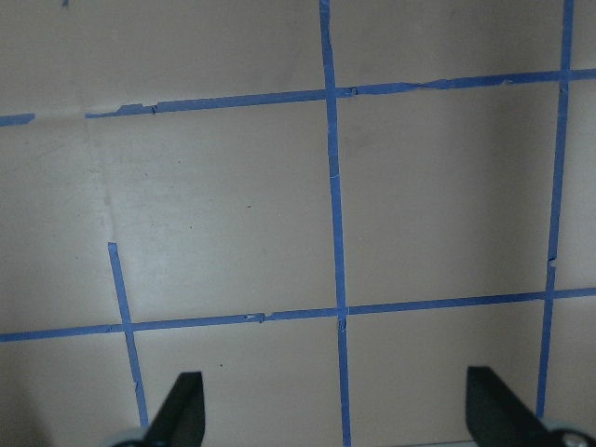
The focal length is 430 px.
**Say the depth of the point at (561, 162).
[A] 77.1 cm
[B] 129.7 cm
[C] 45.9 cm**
[C] 45.9 cm

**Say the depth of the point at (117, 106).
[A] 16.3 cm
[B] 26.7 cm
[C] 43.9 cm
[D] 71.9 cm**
[C] 43.9 cm

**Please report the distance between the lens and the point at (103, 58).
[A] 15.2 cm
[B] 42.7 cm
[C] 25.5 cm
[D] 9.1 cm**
[B] 42.7 cm

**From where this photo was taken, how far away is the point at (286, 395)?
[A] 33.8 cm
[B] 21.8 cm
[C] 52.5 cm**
[C] 52.5 cm

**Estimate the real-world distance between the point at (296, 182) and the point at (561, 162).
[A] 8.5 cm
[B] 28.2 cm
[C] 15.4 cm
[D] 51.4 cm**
[B] 28.2 cm

